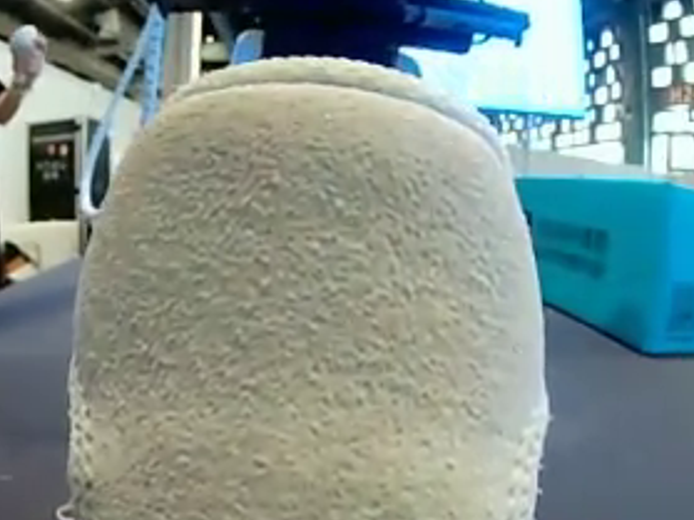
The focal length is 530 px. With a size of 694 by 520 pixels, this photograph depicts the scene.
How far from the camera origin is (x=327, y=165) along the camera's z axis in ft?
0.206

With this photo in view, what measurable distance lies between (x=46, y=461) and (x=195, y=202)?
19.0 centimetres

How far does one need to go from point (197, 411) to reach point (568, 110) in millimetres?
1766

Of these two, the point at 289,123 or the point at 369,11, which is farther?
the point at 369,11

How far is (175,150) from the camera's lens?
64 mm

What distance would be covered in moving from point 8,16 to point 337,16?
19.320ft

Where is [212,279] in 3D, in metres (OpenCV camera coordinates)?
(-0.016, 0.002, 0.060)

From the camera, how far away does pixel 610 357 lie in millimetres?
372

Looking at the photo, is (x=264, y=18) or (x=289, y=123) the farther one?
(x=264, y=18)

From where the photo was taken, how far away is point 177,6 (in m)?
0.176

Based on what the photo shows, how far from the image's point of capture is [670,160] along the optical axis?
522.2cm

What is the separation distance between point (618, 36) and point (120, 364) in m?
7.148

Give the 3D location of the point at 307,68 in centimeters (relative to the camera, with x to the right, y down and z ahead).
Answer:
(-0.5, -2.8, 7.2)

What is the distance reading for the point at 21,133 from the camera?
4051mm

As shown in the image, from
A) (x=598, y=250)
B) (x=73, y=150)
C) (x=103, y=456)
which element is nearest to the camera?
(x=103, y=456)

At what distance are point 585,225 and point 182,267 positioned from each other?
1.610ft

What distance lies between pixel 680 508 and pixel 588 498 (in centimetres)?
4.4

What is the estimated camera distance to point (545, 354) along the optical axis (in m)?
0.377

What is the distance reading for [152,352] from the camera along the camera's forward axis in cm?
5.9

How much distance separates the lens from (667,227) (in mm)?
362

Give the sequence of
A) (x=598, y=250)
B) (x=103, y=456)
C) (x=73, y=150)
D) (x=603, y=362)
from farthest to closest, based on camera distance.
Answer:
(x=73, y=150), (x=598, y=250), (x=603, y=362), (x=103, y=456)

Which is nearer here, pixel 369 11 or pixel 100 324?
pixel 100 324

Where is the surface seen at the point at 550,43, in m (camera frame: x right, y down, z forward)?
(0.682, -0.736, 1.555)
